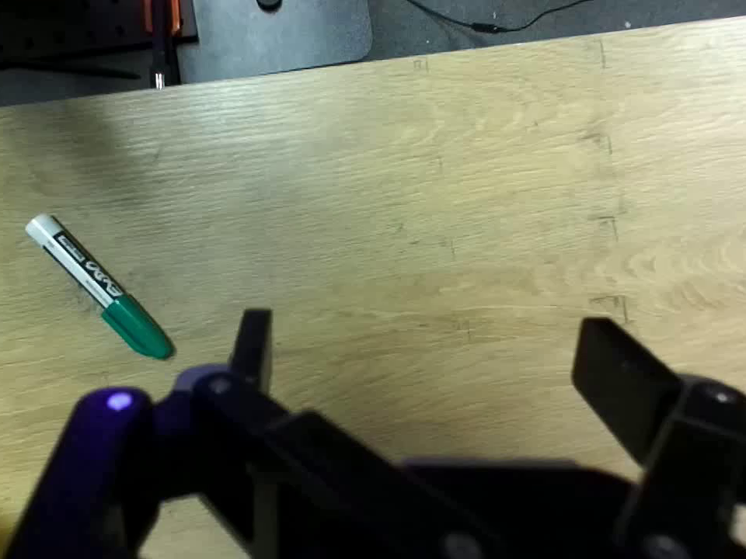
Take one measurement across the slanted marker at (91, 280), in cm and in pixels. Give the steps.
Physical size ≈ 13.0 cm
Edges: (32, 218), (166, 359)
Size in the image = √((166 - 32)² + (359 - 218)²) = 195 px
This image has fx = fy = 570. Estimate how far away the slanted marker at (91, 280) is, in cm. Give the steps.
Depth = focal length × physical size / size in the image = 570 × 13.0 / 195 = 38.0 cm
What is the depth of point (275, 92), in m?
0.401
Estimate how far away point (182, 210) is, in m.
0.403
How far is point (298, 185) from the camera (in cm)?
40.7
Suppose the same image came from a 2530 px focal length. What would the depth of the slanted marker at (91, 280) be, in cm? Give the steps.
Depth = focal length × physical size / size in the image = 2530 × 13.0 / 195 = 168.7 cm
